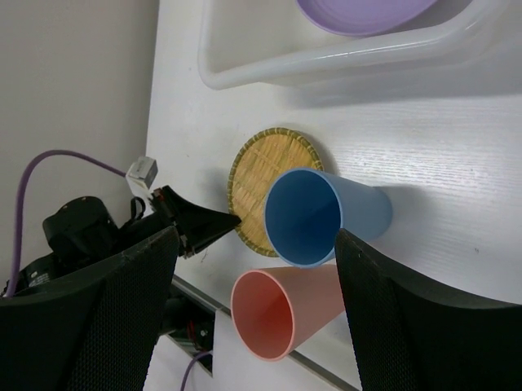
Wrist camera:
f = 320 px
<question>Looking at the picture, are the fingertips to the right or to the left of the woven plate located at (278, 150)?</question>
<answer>left</answer>
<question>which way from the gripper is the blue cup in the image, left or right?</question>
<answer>right</answer>
